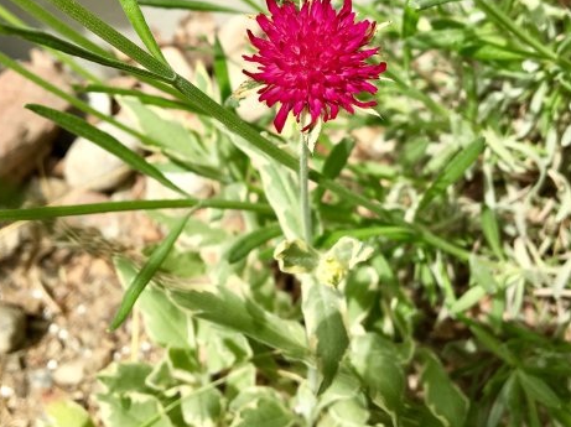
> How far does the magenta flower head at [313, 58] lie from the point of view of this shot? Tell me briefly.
About 25.2 centimeters.
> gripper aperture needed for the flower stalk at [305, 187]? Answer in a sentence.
My estimate is 0.2 centimeters.
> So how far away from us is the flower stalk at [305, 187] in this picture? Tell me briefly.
Close to 27.3 centimeters.
